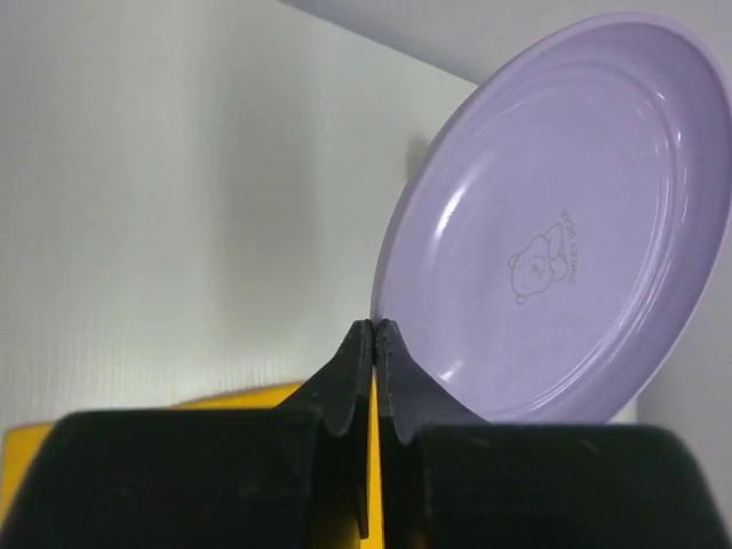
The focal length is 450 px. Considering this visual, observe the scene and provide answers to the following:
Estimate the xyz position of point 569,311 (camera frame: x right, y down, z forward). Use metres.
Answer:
(0.090, 0.017, 0.204)

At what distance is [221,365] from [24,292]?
0.402 ft

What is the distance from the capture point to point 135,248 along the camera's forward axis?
27.9 cm

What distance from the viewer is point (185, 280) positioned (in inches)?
11.73

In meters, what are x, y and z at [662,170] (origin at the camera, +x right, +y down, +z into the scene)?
(0.131, -0.047, 0.198)

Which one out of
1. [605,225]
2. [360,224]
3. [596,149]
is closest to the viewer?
[596,149]

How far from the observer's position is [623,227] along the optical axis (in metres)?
0.202

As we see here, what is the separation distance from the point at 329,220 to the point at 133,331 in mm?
168

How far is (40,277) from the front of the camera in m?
0.249

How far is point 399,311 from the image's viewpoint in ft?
0.499

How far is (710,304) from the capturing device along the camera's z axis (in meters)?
0.705

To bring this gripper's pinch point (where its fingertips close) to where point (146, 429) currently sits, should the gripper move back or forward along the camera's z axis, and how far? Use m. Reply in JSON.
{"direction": "back", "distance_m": 0.115}

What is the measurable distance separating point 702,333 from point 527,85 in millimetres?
762

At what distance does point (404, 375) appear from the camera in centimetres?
9.5

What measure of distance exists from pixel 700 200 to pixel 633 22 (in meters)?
0.105

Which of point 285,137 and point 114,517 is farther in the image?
point 285,137

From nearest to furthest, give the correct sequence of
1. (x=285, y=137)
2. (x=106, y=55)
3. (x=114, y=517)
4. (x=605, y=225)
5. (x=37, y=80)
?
(x=114, y=517)
(x=605, y=225)
(x=37, y=80)
(x=106, y=55)
(x=285, y=137)

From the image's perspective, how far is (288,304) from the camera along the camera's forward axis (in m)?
0.346

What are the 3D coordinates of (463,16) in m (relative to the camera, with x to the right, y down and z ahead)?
(0.078, -0.221, 0.378)

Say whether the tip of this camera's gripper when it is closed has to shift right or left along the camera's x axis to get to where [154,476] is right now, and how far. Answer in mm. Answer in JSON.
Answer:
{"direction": "left", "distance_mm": 16}

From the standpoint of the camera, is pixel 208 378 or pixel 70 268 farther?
pixel 208 378

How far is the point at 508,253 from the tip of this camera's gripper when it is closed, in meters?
0.065

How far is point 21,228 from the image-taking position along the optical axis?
24.4cm

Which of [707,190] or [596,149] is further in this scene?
[707,190]

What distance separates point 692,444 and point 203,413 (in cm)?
92.2

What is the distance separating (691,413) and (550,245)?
0.749 meters

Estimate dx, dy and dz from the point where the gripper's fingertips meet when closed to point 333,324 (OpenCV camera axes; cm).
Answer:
(-3.3, 2.1, 22.2)
